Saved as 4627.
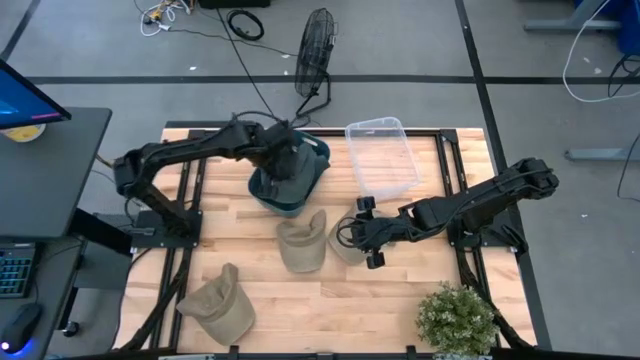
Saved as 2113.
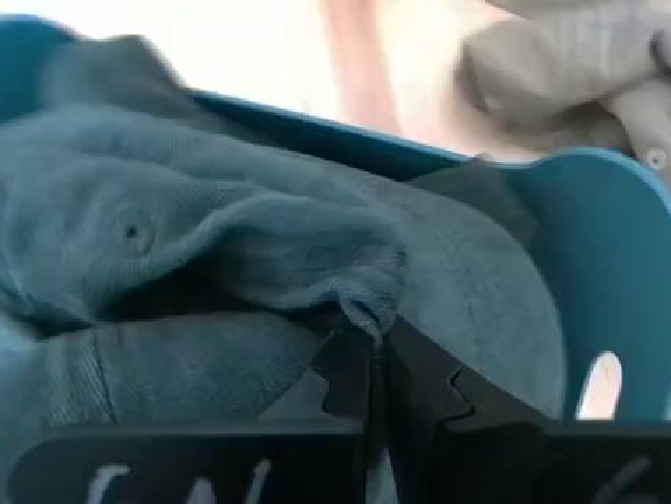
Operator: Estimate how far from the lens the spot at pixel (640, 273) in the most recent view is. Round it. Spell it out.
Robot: fourteen centimetres
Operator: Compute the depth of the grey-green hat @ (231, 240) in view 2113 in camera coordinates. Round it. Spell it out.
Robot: eleven centimetres
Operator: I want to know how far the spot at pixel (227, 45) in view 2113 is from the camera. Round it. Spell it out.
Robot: twenty-seven centimetres
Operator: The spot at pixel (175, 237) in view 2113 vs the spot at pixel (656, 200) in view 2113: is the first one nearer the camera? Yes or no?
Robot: yes
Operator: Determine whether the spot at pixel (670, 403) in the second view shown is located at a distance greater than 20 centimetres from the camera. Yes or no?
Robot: no
